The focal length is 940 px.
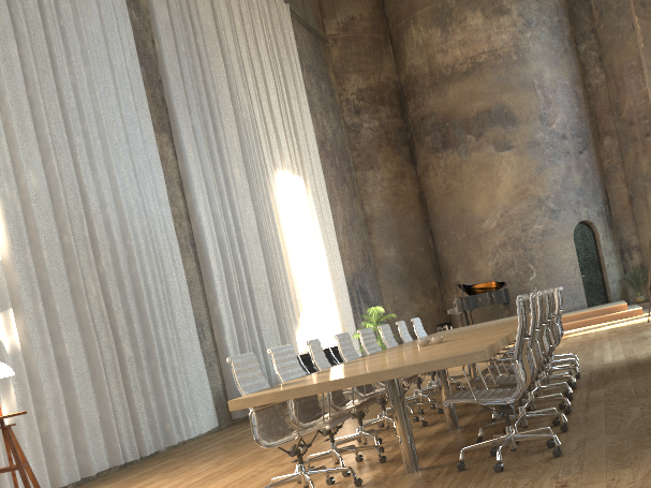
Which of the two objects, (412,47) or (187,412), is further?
(412,47)

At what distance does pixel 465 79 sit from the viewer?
25.1m

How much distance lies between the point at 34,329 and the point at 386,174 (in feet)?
57.0

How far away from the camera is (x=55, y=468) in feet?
31.3

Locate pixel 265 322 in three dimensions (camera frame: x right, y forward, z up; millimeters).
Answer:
(-1027, 16240, -1349)

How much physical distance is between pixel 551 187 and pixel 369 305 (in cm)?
569

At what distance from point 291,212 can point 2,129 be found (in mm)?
9264

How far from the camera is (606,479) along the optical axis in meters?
4.64

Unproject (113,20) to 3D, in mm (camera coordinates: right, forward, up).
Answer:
(-2863, 13471, 2995)

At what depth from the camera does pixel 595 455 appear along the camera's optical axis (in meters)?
5.38

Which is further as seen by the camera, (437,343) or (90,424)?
(90,424)

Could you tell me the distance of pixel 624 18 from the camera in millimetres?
24716

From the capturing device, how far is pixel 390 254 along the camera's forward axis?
26.0 m

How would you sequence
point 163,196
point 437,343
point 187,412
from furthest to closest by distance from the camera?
point 163,196 > point 187,412 > point 437,343

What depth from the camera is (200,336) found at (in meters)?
14.0

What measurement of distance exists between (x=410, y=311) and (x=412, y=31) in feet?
24.8

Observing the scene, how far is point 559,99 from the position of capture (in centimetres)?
2505

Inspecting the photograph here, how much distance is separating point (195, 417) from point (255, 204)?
17.4 feet

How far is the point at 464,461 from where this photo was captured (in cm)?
619

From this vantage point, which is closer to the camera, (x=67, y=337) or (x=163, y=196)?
(x=67, y=337)

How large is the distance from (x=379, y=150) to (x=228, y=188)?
1088 centimetres

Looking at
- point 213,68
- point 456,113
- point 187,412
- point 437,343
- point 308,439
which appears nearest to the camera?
point 437,343

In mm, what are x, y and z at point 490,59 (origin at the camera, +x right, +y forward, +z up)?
(4308, 24936, 4763)
